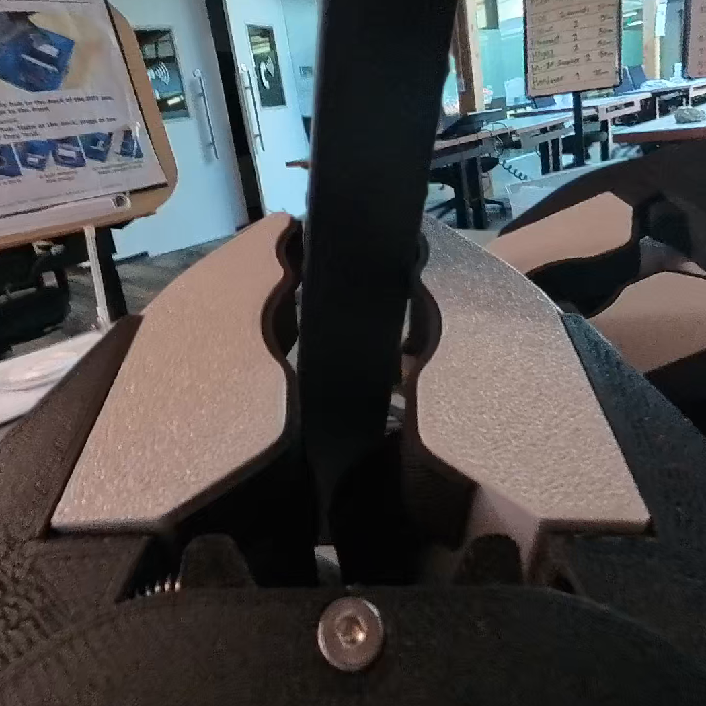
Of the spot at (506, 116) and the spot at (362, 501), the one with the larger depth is the spot at (506, 116).
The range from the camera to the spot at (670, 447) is 7.3 centimeters.
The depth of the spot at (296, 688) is 5.2 centimeters.
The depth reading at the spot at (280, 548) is 10.5 centimeters.
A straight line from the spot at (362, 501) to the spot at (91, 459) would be 5.9 centimeters long.
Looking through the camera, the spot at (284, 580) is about 10.9 centimeters away.
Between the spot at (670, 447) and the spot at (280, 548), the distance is 6.7 centimeters.
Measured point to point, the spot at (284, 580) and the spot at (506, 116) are 427.8 centimeters apart.
